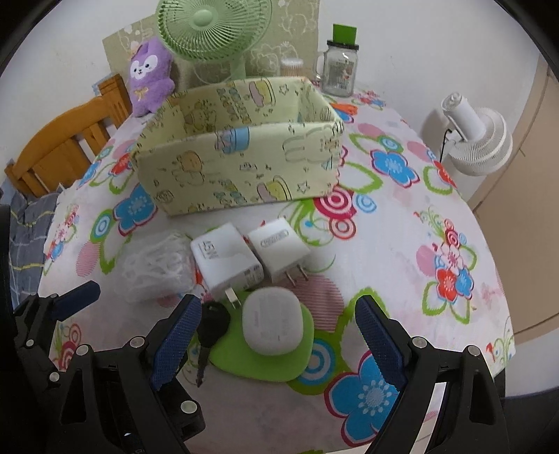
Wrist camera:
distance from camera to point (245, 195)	21.4 centimetres
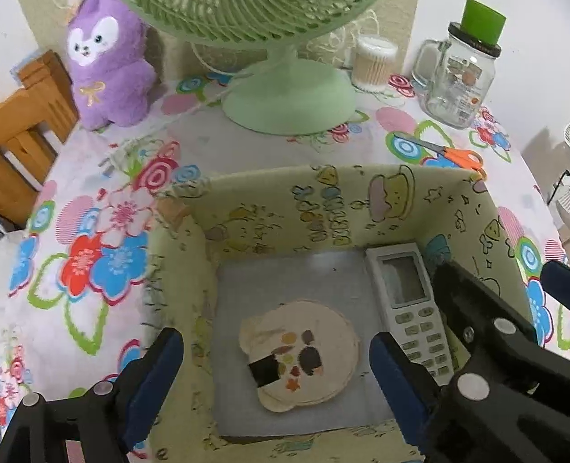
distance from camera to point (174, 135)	30.5 centimetres
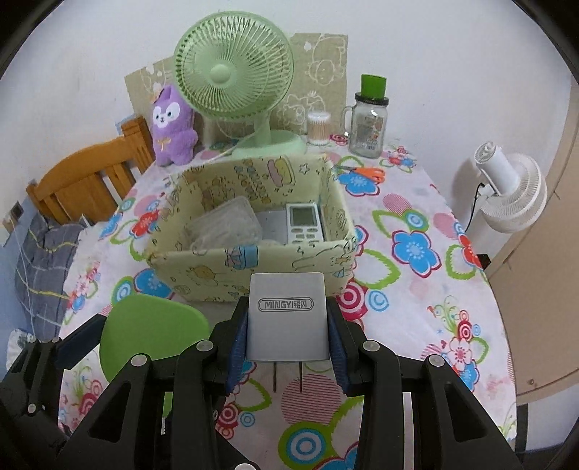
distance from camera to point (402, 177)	39.4 centimetres
